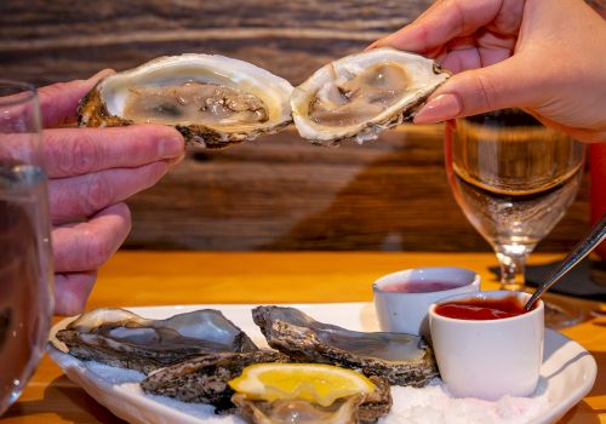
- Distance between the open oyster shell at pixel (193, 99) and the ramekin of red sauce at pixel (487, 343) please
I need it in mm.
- 212 mm.
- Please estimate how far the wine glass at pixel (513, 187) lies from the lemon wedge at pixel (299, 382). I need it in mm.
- 236 mm.
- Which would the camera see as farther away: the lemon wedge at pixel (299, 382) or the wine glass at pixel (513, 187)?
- The wine glass.
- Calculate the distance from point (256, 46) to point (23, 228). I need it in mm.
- 548 mm.
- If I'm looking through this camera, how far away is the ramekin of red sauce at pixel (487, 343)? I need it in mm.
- 656 mm.
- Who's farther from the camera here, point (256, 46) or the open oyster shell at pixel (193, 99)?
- Point (256, 46).
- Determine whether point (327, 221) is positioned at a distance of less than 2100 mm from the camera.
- Yes.
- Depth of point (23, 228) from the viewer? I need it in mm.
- 527 mm.
